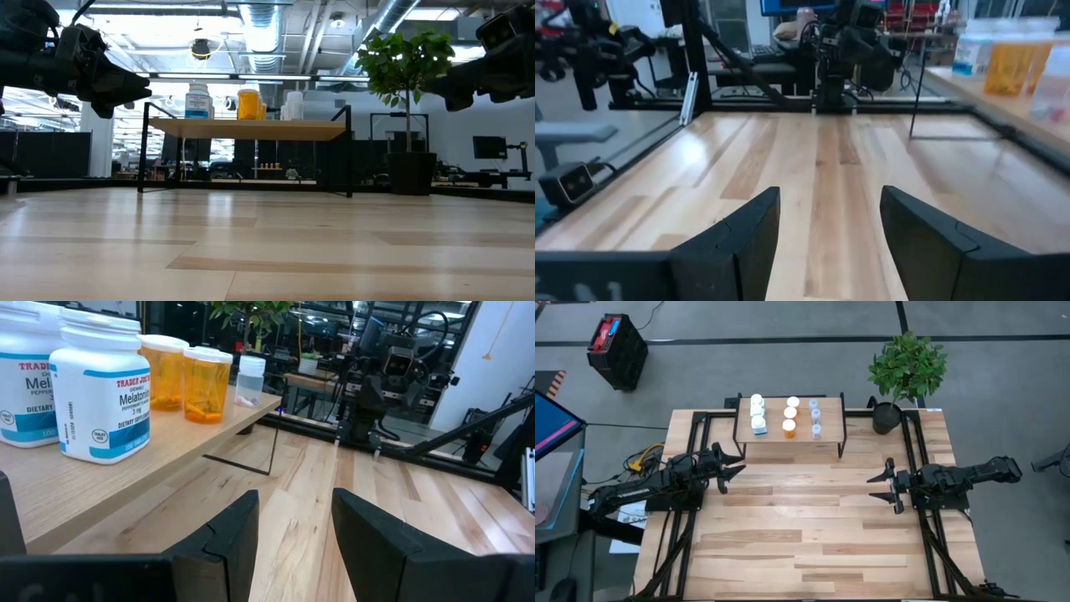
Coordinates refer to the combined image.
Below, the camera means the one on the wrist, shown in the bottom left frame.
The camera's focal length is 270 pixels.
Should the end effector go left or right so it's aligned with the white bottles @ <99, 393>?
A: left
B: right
A: left

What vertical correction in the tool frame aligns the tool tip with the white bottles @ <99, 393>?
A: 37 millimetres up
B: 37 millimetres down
A: 37 millimetres up

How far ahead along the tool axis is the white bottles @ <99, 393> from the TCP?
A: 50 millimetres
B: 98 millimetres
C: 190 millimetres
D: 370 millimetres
A: 50 millimetres

